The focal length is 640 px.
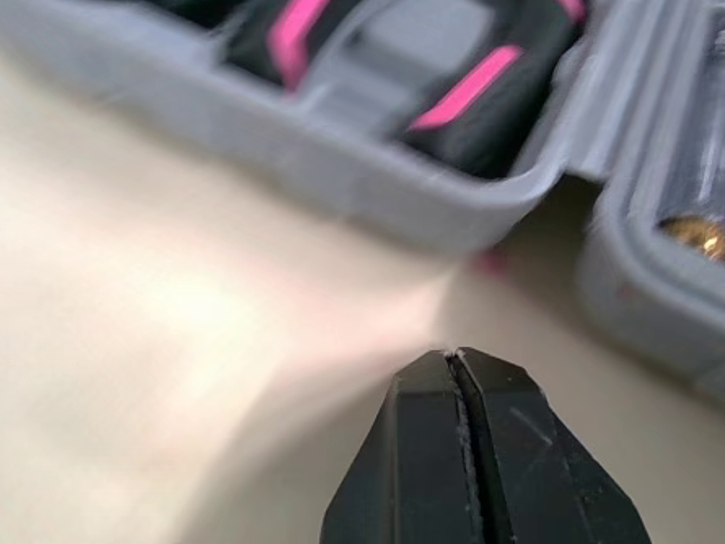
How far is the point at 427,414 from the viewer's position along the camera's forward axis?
71mm

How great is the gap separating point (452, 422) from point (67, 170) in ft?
0.281

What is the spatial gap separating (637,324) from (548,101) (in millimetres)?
43

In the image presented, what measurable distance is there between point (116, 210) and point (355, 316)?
1.80 inches

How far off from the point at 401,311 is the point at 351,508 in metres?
0.049

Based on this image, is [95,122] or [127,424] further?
[95,122]

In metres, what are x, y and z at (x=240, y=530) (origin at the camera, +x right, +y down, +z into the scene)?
(-0.017, 0.036, 0.088)

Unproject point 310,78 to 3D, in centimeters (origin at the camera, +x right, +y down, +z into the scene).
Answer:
(-0.9, -3.5, 12.1)

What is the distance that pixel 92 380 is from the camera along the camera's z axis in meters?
0.097

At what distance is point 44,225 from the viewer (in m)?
0.111

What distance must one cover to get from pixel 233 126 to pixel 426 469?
0.210 ft

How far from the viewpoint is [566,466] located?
0.064 m

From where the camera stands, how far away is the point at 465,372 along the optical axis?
8.7 cm

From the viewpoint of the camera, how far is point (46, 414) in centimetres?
9.4

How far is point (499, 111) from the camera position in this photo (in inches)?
4.18

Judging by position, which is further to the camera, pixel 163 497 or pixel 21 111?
pixel 21 111

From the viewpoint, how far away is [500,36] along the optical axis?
0.120m

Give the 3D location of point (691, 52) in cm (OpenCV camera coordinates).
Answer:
(6.3, -4.2, 12.1)

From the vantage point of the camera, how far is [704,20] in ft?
0.421

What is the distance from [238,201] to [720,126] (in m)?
0.090
